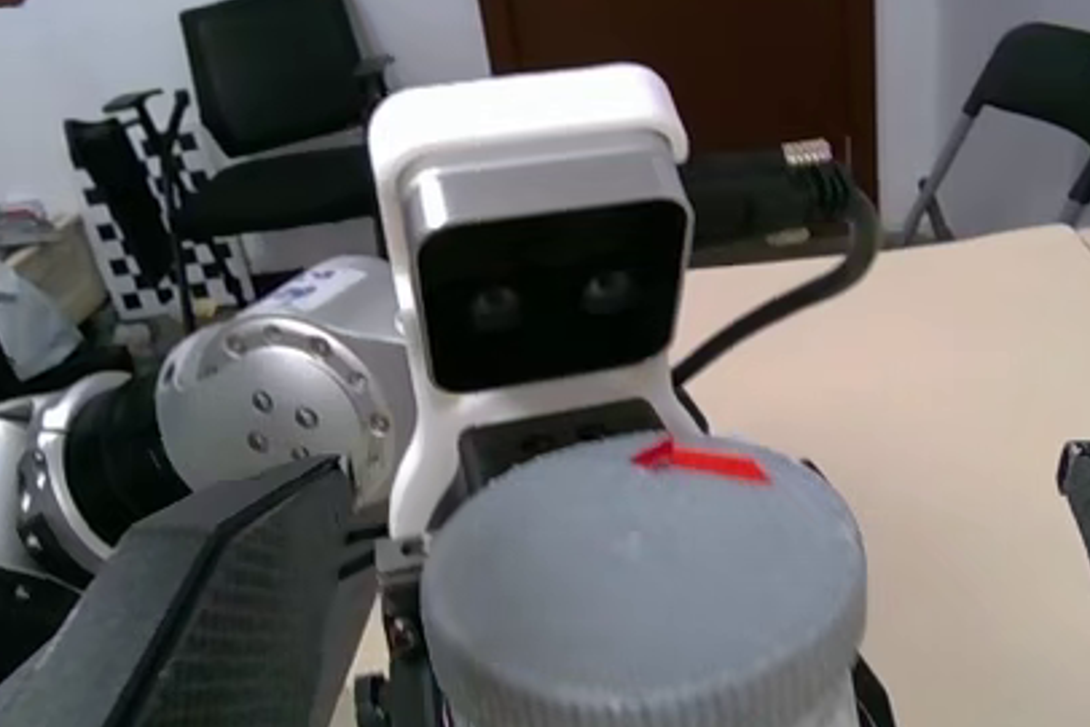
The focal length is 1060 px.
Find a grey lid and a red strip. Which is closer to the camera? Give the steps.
Grey lid: at (626, 615), depth ≈ 9.9 cm
Red strip: at (667, 454), depth ≈ 12.6 cm
Comparison: 9.9 < 12.6
Answer: grey lid
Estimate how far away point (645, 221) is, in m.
0.160
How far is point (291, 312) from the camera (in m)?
0.268
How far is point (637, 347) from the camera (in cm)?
18.2
